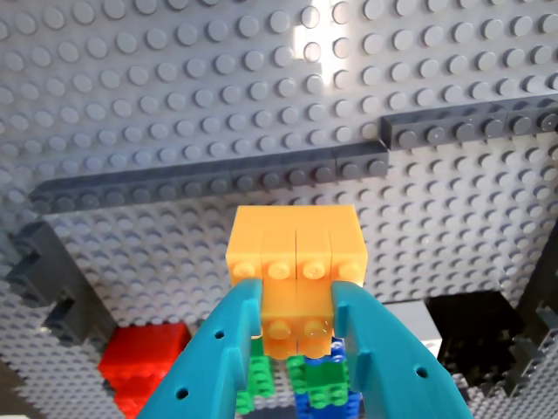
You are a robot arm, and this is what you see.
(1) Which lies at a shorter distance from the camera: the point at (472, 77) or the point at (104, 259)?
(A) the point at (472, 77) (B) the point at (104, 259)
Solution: (A) the point at (472, 77)
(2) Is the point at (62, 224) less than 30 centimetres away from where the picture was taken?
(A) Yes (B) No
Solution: (A) Yes
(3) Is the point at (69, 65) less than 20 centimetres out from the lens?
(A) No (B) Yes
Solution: (B) Yes
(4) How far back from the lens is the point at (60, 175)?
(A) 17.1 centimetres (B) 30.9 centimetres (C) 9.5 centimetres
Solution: (C) 9.5 centimetres
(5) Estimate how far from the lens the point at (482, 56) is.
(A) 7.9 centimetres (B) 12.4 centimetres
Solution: (A) 7.9 centimetres
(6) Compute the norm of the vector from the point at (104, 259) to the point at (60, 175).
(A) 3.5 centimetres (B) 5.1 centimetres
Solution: (A) 3.5 centimetres
